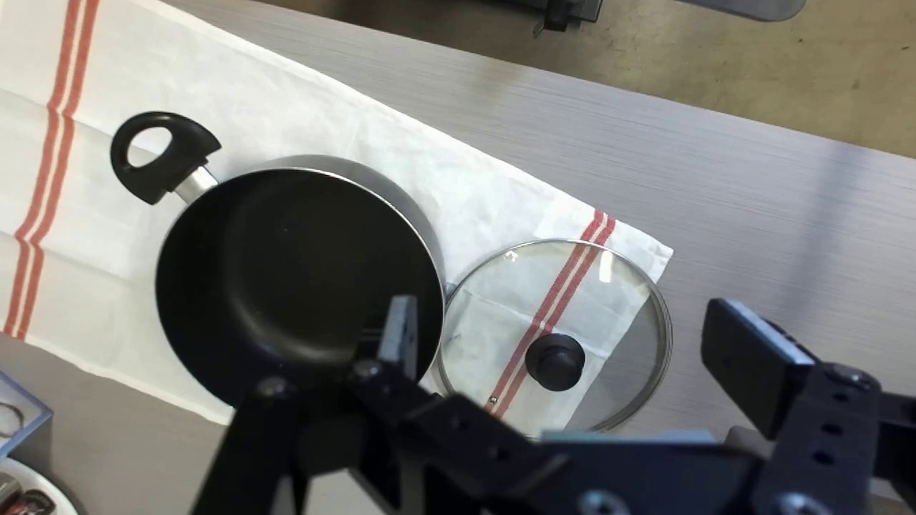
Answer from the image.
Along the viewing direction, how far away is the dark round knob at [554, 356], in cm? ~52 centimeters
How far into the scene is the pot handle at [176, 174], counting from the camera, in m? ~0.43 meters
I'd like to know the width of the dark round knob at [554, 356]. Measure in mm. ~57 millimeters
